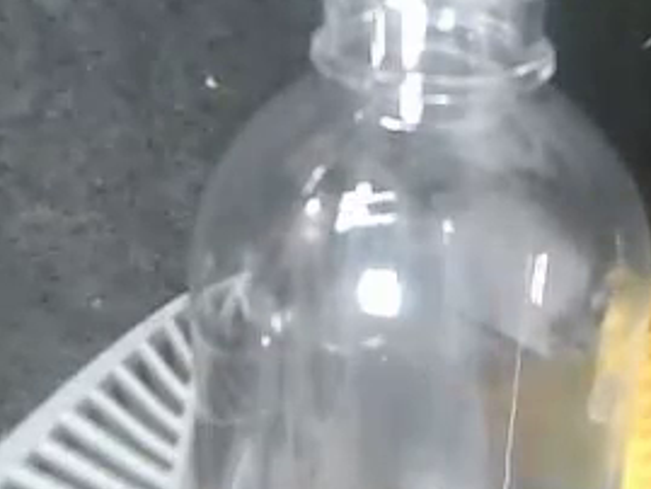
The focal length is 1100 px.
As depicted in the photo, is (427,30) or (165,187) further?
(165,187)

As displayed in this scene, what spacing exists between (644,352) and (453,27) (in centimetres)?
3.8

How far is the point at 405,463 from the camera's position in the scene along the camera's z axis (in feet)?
0.309

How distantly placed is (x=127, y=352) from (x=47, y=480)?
16 millimetres

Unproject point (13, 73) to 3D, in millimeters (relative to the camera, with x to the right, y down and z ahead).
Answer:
(-33, -18, 118)

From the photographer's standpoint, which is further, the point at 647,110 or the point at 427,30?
the point at 647,110

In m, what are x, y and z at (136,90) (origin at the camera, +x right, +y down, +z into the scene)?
(-0.020, -0.016, 0.117)

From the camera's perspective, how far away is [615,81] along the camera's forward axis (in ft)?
0.371

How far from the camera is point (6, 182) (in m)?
0.124

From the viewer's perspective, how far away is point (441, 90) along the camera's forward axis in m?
0.093

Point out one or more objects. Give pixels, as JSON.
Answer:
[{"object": "clear bottle", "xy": [407, 388]}]

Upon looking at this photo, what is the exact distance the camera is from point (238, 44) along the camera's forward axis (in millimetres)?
114

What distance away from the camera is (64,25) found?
0.375ft

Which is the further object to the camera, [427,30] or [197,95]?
[197,95]

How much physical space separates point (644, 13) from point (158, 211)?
2.25 inches

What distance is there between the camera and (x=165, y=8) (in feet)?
0.369

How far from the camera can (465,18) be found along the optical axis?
3.58 inches
